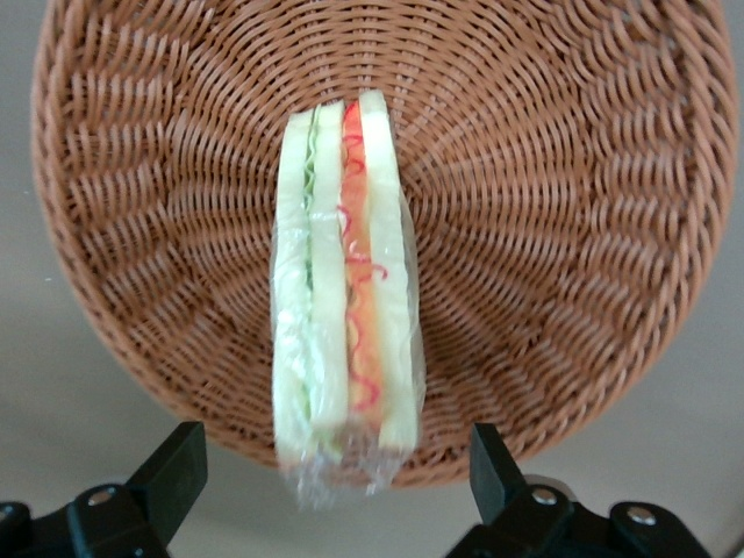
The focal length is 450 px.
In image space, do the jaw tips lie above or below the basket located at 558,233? The jaw tips appear below the basket located at 558,233 in the image.
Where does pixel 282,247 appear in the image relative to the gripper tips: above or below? Pixel 282,247 appears above the gripper tips in the image.
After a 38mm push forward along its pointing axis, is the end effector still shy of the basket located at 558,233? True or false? true
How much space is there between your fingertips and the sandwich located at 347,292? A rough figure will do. 5cm.
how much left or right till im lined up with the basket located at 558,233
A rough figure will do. Approximately 11cm right.
